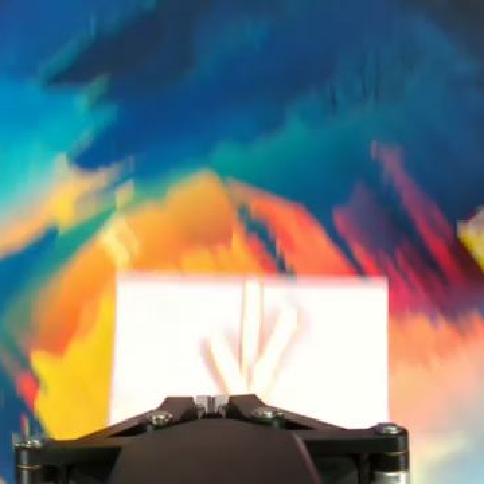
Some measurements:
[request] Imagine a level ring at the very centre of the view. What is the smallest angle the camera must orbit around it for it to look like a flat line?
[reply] 84°
